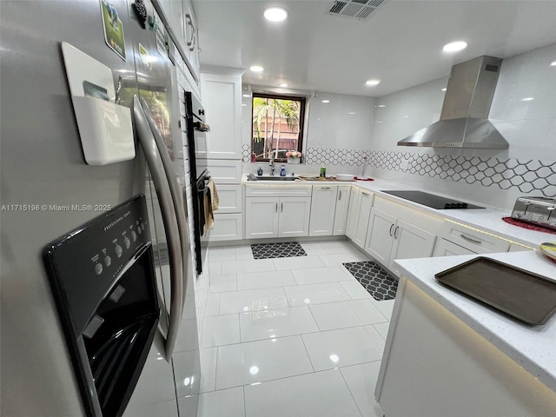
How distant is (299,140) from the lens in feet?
11.9

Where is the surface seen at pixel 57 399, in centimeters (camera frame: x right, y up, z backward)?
(-25, -22, -26)

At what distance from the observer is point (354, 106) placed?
3.56 metres

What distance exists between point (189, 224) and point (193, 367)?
2.25ft

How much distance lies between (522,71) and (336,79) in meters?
1.65

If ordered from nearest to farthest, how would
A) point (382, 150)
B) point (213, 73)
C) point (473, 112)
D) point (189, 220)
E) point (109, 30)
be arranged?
1. point (109, 30)
2. point (189, 220)
3. point (473, 112)
4. point (213, 73)
5. point (382, 150)

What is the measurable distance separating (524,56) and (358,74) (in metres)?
1.34

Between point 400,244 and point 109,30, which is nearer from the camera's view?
point 109,30

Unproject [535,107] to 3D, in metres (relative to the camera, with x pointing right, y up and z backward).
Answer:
(2.05, 0.80, -1.80)

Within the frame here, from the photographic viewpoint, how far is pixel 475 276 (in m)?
0.88

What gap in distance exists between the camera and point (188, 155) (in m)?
1.29

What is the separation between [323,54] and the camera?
2062mm

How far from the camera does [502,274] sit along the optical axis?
0.89 metres

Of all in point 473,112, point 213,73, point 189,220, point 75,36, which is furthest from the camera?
point 213,73

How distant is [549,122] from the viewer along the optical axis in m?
1.72

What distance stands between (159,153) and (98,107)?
18 cm

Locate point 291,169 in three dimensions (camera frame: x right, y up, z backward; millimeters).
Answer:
(213, 612, -3598)

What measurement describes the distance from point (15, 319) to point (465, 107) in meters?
2.92

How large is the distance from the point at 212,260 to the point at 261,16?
235 cm

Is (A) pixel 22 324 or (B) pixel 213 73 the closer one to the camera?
(A) pixel 22 324

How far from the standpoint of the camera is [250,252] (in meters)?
2.96

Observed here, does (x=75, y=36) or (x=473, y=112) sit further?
(x=473, y=112)

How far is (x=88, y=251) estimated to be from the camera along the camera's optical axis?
1.03 ft
